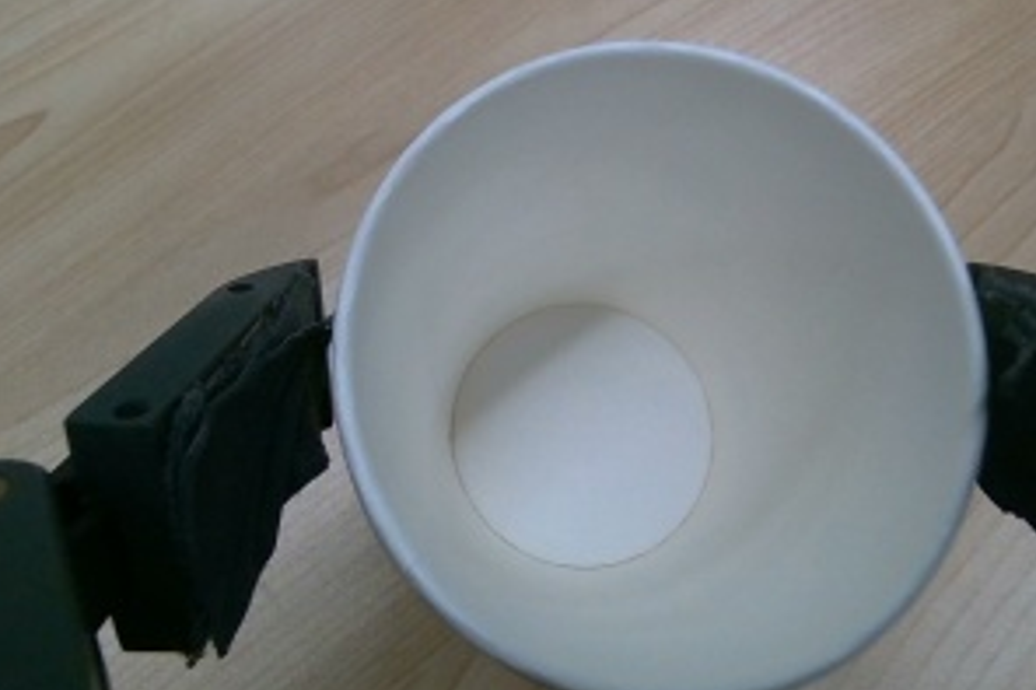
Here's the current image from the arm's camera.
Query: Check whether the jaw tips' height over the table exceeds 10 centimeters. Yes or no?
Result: No.
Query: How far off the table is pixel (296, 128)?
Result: 0.0 centimeters.
